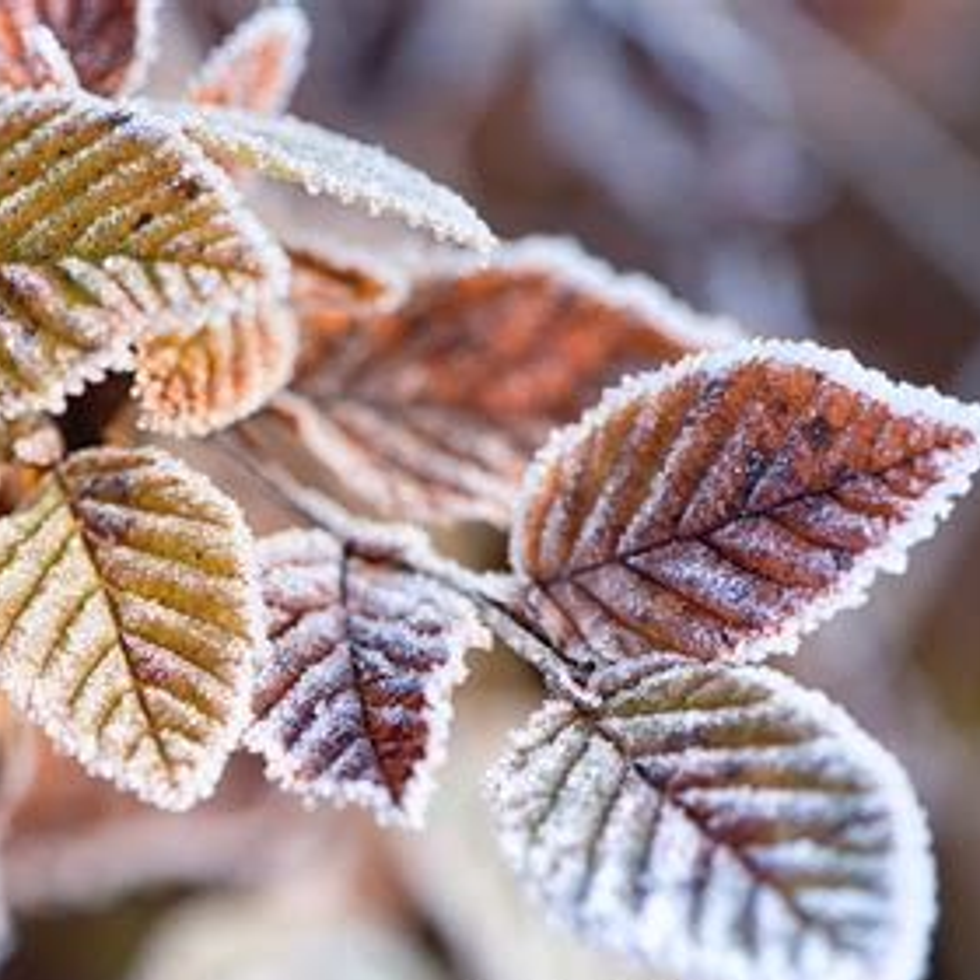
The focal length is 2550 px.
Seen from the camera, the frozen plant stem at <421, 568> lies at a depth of 25.9 centimeters.
